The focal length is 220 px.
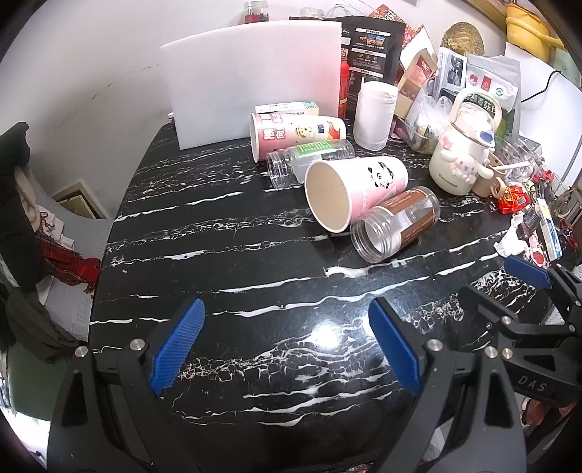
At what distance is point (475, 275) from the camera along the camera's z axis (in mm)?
236

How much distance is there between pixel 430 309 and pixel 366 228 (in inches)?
5.16

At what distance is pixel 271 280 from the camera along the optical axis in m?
0.25

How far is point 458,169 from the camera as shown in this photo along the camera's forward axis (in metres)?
0.27

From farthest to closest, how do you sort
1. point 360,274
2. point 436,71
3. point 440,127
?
1. point 436,71
2. point 440,127
3. point 360,274

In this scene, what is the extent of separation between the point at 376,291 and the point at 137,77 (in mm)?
774

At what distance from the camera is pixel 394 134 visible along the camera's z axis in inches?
18.02

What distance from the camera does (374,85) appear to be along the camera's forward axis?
0.32 m

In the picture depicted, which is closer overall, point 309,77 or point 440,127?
point 440,127

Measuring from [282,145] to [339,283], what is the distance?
0.23 meters

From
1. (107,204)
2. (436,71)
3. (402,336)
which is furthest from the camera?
(107,204)

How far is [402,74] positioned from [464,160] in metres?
0.25

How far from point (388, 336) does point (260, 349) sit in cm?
15.5

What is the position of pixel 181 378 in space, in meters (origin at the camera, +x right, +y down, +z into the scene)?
(-0.112, 0.154, 0.180)

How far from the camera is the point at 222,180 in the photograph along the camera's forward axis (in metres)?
0.36

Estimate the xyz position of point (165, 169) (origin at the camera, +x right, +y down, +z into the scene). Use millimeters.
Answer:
(-251, -132, 401)

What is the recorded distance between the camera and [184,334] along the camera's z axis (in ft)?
0.29

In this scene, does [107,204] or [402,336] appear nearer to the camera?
[402,336]

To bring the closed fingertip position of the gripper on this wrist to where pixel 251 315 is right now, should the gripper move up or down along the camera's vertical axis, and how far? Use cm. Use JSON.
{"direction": "down", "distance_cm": 5.3}

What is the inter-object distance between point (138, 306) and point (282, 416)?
0.702 ft

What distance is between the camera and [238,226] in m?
0.30

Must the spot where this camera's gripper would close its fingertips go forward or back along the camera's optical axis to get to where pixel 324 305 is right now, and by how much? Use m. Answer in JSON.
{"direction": "forward", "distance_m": 0.102}

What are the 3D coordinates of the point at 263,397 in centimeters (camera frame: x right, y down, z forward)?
(-2.3, 15.9, 17.3)

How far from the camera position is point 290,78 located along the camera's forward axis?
365 mm

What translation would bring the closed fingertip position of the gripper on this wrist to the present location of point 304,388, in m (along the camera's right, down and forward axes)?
(0.017, 0.115, 0.049)

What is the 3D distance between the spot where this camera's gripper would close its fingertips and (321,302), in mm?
118

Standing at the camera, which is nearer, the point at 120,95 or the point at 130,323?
the point at 130,323
